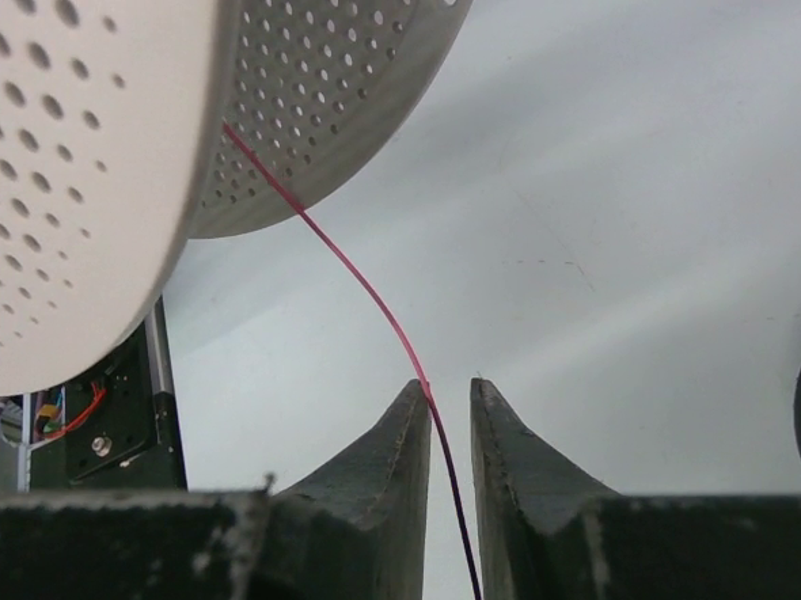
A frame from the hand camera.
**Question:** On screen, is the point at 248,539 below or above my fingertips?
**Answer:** below

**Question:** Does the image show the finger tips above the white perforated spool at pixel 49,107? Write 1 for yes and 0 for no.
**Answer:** 0

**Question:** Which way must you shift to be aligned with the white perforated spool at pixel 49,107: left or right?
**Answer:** left

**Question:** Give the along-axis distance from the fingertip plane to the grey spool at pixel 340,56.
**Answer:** about 2.8 centimetres

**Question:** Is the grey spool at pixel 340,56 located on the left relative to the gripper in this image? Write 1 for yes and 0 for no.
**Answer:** 1

